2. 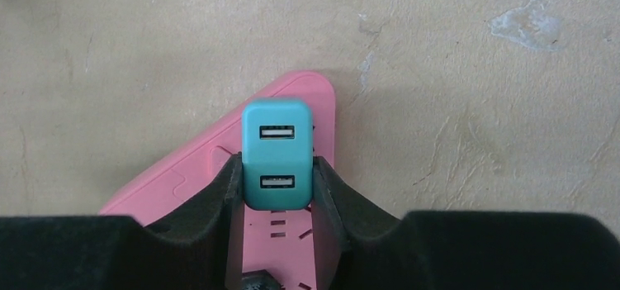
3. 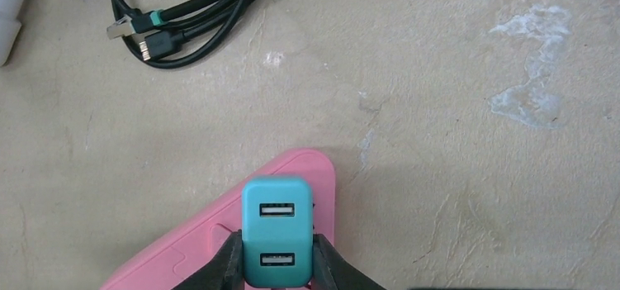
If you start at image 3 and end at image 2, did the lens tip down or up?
Down

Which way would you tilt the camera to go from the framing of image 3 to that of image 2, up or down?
Down

